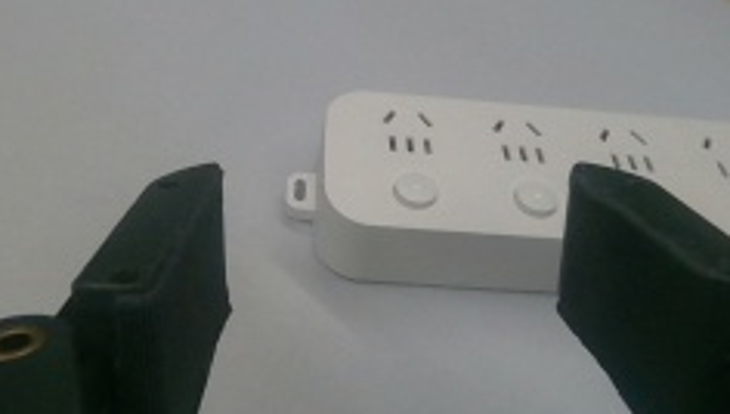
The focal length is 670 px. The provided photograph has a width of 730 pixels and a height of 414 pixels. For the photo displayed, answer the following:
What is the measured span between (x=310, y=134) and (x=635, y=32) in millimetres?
202

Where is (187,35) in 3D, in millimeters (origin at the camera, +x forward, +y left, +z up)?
(313, 85, 82)

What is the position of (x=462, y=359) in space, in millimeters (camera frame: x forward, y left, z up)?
(225, -31, -50)

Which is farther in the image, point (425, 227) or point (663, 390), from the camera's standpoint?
point (425, 227)

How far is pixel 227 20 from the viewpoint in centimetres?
32.6

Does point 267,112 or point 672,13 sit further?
point 672,13

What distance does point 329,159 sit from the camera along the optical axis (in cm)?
23.0

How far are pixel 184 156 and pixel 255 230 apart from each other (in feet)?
0.152

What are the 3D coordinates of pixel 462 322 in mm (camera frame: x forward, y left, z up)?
(234, -33, -39)

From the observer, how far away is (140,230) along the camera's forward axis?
0.270 ft

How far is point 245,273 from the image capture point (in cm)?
23.3

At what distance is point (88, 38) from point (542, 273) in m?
0.225

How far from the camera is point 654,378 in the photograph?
0.280ft

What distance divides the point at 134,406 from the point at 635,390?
0.062m

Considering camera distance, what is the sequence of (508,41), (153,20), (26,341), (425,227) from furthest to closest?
(508,41), (153,20), (425,227), (26,341)

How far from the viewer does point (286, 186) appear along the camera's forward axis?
0.261 m

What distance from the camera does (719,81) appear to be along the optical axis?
0.351m

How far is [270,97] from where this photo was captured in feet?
0.964

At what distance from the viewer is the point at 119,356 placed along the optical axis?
7.0cm

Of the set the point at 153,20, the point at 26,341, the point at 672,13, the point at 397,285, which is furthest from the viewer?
the point at 672,13

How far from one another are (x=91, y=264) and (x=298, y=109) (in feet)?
0.731

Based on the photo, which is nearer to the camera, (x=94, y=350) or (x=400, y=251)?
(x=94, y=350)

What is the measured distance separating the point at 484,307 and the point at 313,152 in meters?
0.092
